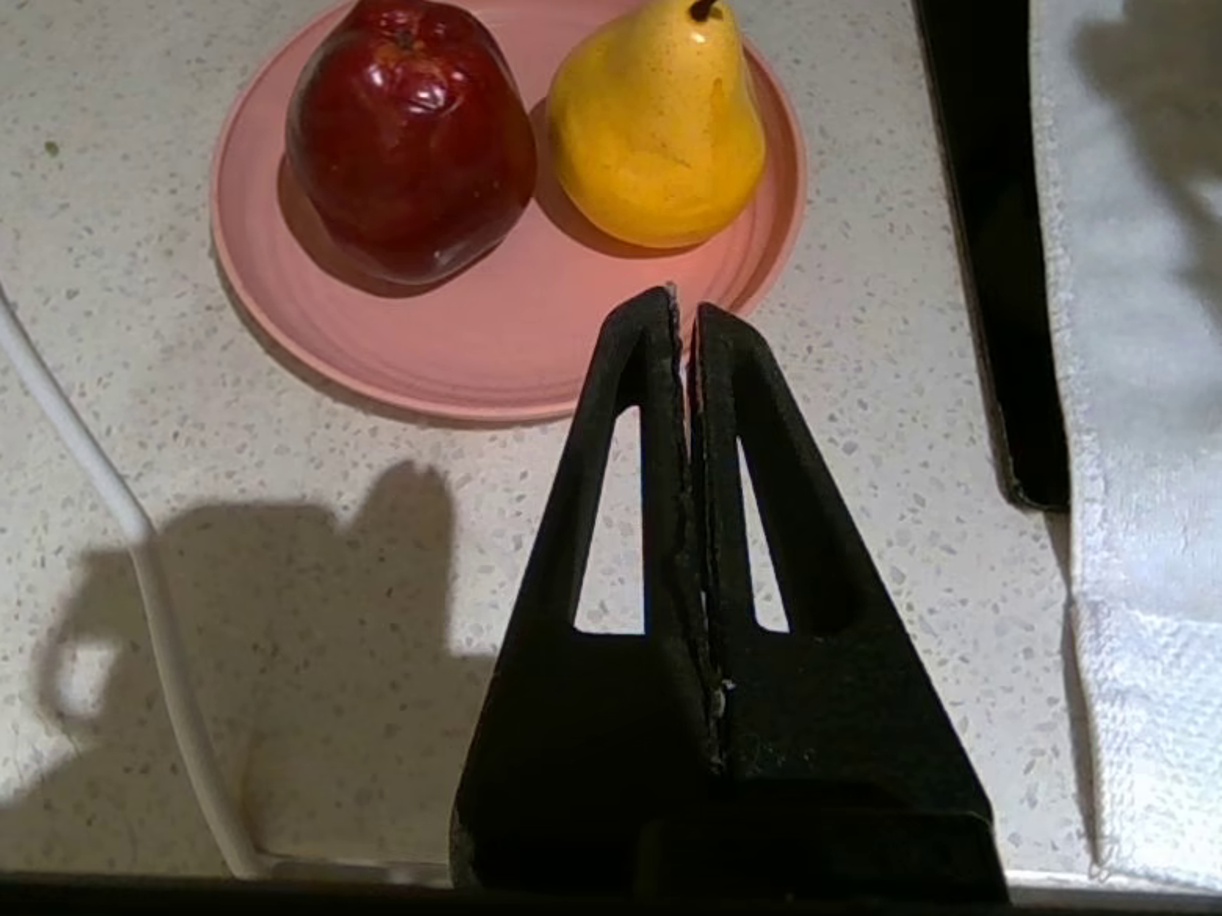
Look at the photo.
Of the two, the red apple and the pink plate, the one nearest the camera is the red apple.
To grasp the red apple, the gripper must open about 65 millimetres.
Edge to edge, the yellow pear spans 61 millimetres.
